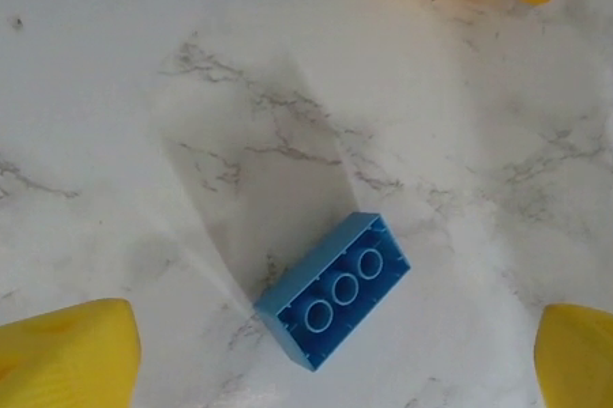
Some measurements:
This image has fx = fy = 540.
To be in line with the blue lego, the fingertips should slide 0.7 cm to the left.
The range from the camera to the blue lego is 21.5 cm.
